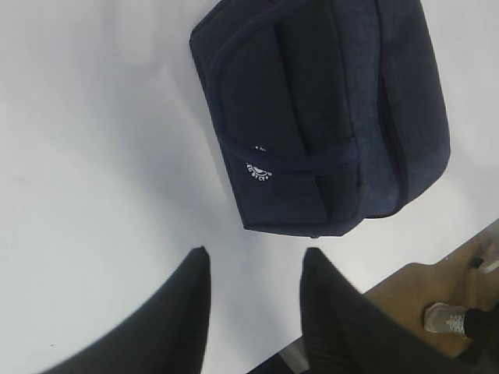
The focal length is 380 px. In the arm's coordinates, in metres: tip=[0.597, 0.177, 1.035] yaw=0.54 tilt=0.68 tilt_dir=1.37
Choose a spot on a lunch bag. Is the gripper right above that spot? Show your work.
Lunch bag: pixel (327, 117)
Where the gripper would land: (110, 239)
Error right in the picture ≈ 0.126 m
Error up in the picture ≈ 0.098 m
Picture right, in the arm's axes = (cos(yaw), sin(yaw)) = (cos(0.54), sin(0.54)) = (0.858, 0.514)
Picture up, in the arm's axes = (-sin(yaw), cos(yaw)) = (-0.514, 0.858)
Move = error right · picture right + error up · picture up = 0.126 · (0.858, 0.514) + 0.098 · (-0.514, 0.858) = (0.058, 0.149) m
Goal = tip + move = (0.597, 0.177) + (0.058, 0.149) = (0.655, 0.326) m
Distance to move = √(0.058² + 0.149²) = 0.160 m
Lined up (within 0.02 m)? 0.160 ≥ 0.02, so no
